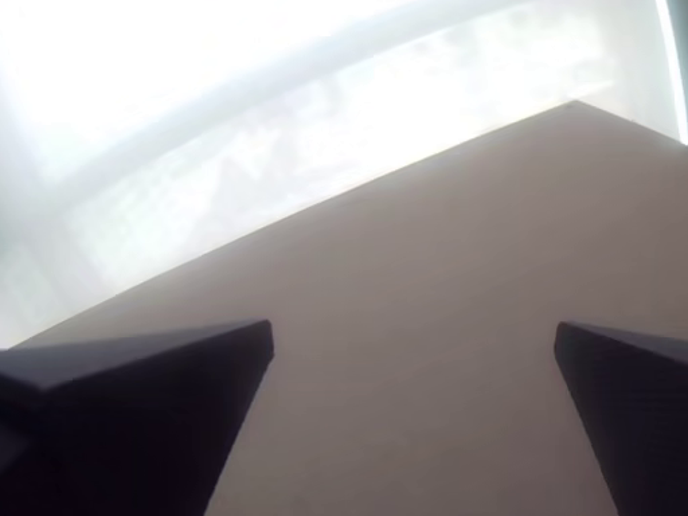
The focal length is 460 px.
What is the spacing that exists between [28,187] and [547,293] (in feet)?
3.095

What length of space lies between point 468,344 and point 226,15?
0.629 metres

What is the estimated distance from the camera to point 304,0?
2.065ft

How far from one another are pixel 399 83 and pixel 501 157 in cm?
30.2

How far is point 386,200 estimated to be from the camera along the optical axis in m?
0.491

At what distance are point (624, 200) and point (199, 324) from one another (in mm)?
393

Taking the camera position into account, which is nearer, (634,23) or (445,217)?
(445,217)

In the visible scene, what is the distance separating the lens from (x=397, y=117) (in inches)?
28.27

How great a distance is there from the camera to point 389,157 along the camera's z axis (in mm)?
751

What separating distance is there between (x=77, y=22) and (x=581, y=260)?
2.722 ft

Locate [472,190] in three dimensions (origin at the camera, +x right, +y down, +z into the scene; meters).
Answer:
(0.121, -0.064, 0.423)

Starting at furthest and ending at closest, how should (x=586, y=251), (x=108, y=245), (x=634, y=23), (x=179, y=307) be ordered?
1. (x=108, y=245)
2. (x=634, y=23)
3. (x=179, y=307)
4. (x=586, y=251)

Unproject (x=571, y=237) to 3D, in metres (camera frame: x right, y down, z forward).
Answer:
(0.159, -0.013, 0.297)

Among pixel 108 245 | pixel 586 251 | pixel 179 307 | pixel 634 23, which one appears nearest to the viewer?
pixel 586 251

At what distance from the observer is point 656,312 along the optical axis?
0.207 m

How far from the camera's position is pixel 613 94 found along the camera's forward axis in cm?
66.9

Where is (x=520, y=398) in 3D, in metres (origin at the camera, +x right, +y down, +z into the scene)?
(0.086, 0.072, 0.212)

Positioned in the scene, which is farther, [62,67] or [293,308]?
[62,67]

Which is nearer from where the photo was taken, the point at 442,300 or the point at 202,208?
the point at 442,300

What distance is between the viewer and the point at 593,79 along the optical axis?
661 millimetres

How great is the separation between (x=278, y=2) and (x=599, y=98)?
0.565 metres

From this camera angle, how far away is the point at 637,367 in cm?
6.6

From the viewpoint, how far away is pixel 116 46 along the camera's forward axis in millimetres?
658
